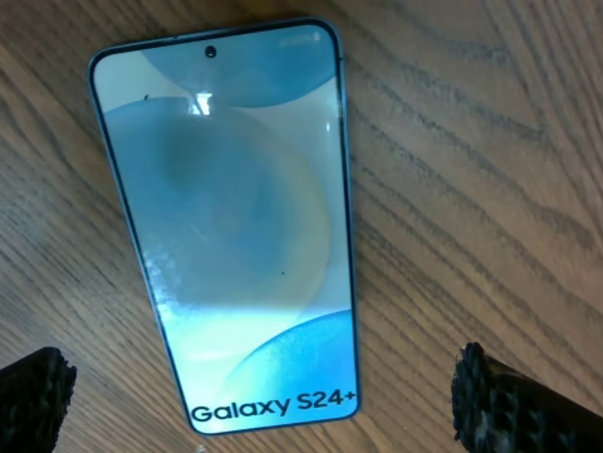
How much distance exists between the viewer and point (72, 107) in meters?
0.12

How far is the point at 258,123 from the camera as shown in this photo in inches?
4.75

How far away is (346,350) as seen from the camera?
0.16 m

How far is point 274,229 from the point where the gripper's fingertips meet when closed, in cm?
5.1

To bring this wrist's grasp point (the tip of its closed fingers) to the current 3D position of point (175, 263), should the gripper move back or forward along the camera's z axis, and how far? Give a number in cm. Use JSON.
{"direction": "forward", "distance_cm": 4.0}

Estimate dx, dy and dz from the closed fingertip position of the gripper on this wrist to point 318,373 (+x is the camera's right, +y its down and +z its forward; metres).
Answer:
(0.015, 0.024, 0.068)

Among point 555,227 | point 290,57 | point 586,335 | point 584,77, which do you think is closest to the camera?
point 290,57

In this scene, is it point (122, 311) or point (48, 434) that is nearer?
point (48, 434)

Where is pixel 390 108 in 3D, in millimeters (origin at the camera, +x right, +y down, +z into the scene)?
(29, -38, 136)

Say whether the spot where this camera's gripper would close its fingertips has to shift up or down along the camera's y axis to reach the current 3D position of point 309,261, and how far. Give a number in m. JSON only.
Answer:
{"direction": "up", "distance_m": 0.022}

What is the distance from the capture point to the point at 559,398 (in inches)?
2.96

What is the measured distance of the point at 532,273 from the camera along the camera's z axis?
0.551 ft

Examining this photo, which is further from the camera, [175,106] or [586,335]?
[586,335]

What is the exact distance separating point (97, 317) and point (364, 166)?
11.7 centimetres

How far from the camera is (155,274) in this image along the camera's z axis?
137 mm

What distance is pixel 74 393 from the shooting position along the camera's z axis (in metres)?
0.17

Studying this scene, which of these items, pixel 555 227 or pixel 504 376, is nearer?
pixel 504 376

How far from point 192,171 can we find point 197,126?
0.046 feet

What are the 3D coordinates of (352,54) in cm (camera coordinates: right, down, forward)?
(1.6, -5.3, 12.8)

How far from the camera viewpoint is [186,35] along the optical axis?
0.11 metres

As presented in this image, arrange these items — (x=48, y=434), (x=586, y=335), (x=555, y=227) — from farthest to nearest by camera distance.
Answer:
(x=586, y=335), (x=555, y=227), (x=48, y=434)

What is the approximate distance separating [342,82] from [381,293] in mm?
82

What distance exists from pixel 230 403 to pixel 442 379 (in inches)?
3.68

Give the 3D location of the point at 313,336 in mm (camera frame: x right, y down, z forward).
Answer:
(4, 42, 156)

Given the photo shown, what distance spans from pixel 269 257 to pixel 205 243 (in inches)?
0.86

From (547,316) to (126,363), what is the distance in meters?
0.18

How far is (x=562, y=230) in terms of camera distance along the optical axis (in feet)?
0.53
